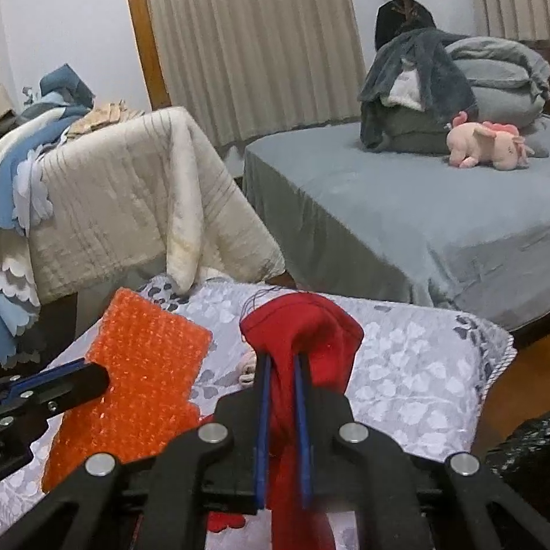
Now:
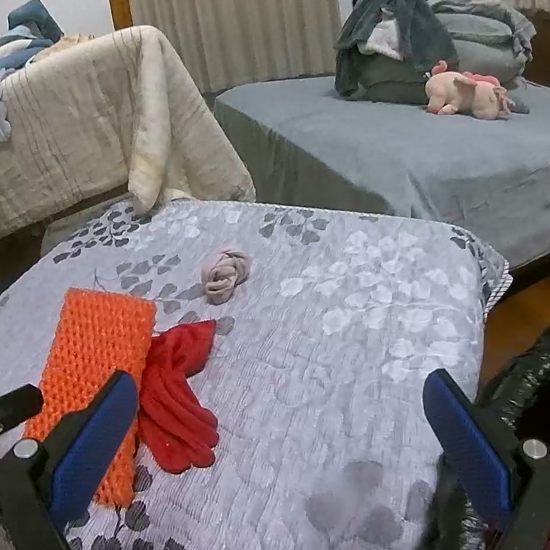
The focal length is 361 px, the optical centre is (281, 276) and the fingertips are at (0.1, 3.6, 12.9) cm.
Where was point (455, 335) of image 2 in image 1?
[445, 426]
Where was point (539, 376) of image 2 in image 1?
[502, 471]
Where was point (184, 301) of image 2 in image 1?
[221, 388]
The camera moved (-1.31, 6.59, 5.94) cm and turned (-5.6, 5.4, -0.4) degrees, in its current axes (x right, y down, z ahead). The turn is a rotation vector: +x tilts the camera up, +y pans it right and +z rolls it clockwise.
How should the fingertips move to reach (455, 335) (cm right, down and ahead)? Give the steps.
Same point in image 1: (445, 426)
Lens distortion: too large to triangulate
Depth by eye ≈ 25.7 cm
Right of the camera ≈ 13.7 cm
Down from the camera ≈ 4.6 cm
Offset = (right, down, depth) - fingertips = (13.7, 4.6, 25.7) - (0.1, 3.6, 12.9) = (13.6, 1.0, 12.8) cm
Is that point where the fingertips would close? no
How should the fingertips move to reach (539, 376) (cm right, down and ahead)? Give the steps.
Same point in image 1: (502, 471)
Lens distortion: too large to triangulate
Depth by eye ≈ 17.9 cm
Right of the camera ≈ 16.4 cm
Down from the camera ≈ 6.4 cm
Offset = (right, down, depth) - fingertips = (16.4, 6.4, 17.9) - (0.1, 3.6, 12.9) = (16.3, 2.8, 5.0) cm
Is that point where the fingertips would close? no
